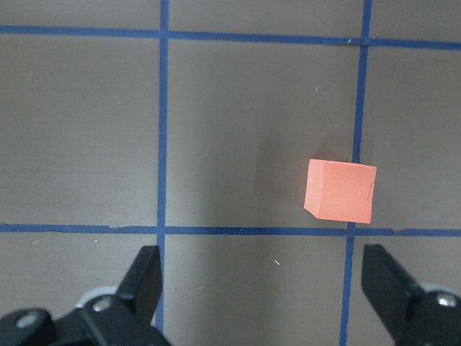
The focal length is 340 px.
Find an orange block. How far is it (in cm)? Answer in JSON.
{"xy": [340, 187], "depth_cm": 38.7}
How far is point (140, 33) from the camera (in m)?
0.423
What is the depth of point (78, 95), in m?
0.426
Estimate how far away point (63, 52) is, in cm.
42.2
